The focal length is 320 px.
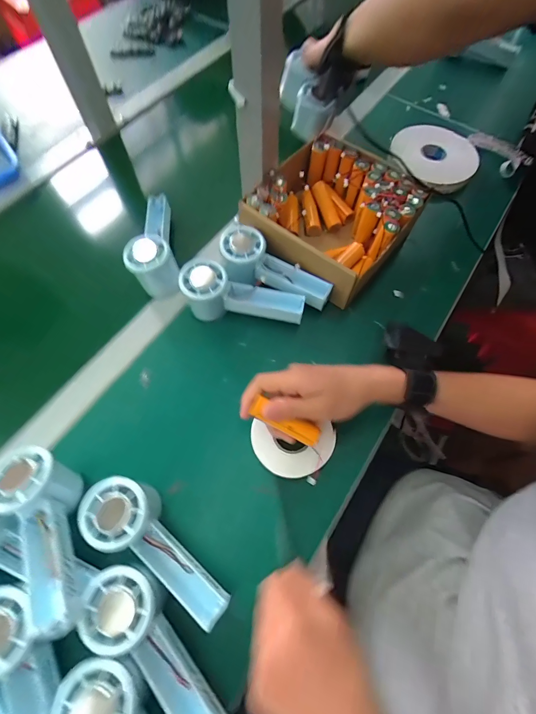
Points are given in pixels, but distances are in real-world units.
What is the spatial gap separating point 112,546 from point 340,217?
482mm

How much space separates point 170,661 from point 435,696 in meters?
0.223

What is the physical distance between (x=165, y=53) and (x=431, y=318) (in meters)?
0.742

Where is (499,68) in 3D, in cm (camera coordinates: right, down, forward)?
(53.7, -66.7, 75.1)

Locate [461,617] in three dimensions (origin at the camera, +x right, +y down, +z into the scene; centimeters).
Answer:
(16.8, 22.6, 28.1)

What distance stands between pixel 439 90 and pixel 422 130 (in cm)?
25.4

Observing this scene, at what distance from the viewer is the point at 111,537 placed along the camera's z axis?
0.915 ft

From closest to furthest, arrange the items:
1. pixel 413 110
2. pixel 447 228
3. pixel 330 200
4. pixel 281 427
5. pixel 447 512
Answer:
1. pixel 281 427
2. pixel 447 512
3. pixel 330 200
4. pixel 447 228
5. pixel 413 110

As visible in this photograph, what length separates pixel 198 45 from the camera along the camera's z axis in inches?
28.52

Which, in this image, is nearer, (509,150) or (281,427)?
(281,427)

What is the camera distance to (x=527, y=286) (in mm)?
618

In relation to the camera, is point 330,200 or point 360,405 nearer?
point 360,405

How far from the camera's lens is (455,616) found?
286 millimetres

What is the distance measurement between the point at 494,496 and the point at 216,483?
1.109 ft

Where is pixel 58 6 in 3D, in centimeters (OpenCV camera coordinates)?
(-27.2, -45.7, 42.3)

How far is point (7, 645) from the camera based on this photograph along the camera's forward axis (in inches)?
9.85

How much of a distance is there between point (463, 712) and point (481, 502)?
18.6 centimetres

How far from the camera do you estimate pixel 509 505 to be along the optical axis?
32.8 centimetres

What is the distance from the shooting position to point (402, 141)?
0.554m

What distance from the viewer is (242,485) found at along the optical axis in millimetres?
352

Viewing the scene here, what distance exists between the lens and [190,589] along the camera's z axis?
0.297 meters

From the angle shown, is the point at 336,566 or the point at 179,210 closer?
the point at 336,566

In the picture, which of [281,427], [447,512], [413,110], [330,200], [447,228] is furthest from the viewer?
[413,110]
